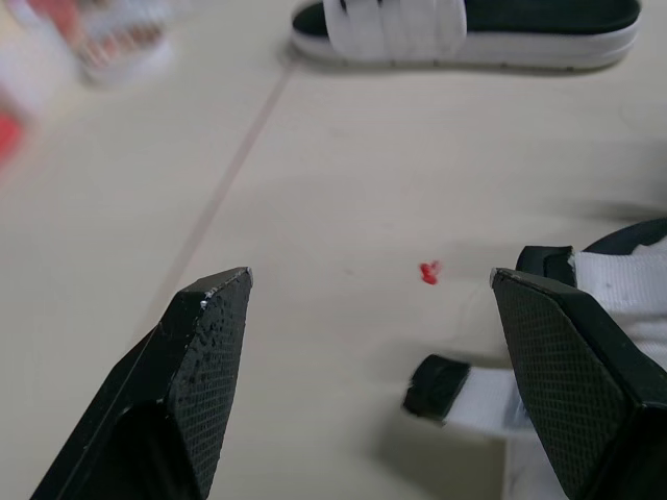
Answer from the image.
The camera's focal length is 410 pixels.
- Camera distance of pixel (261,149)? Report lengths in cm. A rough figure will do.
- About 30 cm from the camera.
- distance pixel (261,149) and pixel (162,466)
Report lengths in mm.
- About 268 mm, straight-line.
